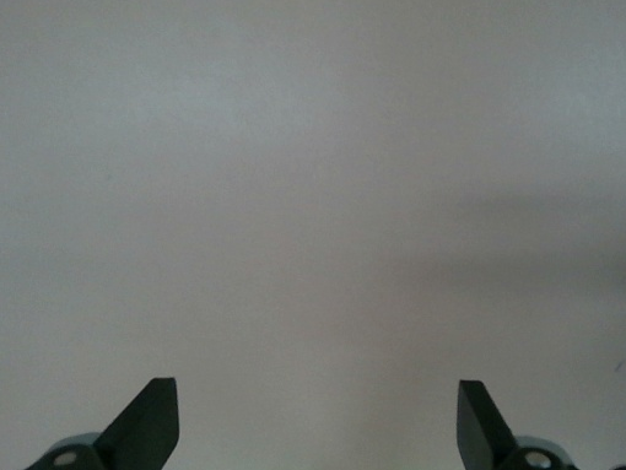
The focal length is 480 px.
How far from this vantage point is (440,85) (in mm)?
588

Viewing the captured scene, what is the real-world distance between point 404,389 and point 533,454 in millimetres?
599

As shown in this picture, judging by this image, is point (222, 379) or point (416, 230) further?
point (222, 379)

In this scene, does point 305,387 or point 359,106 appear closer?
point 359,106

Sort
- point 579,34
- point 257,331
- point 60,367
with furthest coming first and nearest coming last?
point 60,367 > point 257,331 > point 579,34

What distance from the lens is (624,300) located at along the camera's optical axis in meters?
0.61

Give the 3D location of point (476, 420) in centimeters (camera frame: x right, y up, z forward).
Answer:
(4.4, -5.0, 12.4)

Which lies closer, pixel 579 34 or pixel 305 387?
pixel 579 34

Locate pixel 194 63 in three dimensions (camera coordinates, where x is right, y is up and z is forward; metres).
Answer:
(-0.152, 0.222, 0.621)

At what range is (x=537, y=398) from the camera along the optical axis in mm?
656

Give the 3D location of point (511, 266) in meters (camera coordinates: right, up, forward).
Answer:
(0.267, -0.043, 0.624)

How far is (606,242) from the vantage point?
0.60 metres

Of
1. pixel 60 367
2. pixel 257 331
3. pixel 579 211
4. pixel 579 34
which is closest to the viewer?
pixel 579 34

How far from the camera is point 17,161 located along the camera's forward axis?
0.68 m

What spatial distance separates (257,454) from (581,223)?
0.57m

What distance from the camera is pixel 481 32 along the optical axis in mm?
570

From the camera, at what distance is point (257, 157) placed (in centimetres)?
63.5

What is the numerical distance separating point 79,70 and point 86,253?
248 mm

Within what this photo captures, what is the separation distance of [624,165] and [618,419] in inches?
14.24

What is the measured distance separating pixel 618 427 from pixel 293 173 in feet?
1.92

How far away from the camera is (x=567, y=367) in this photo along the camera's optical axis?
642mm

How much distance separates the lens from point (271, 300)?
0.67m

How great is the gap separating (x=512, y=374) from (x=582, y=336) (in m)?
0.11
